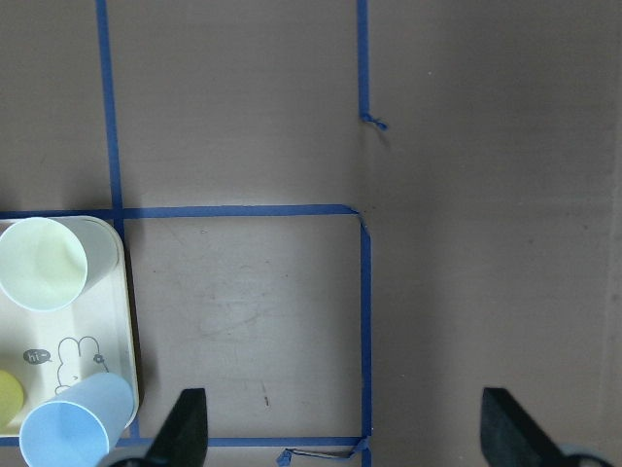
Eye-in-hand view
As for pixel (346, 425) and pixel (31, 446), the farther away is pixel (346, 425).
Pixel (539, 373) lies at roughly 45.3 cm from the camera.
Measured point to point, pixel (361, 290) and pixel (560, 233) are 19.9 cm apart.
Relative to the camera, pixel (361, 290) sits at a depth of 44.5 cm.
Looking through the camera, pixel (29, 266) is about 40.6 cm away.
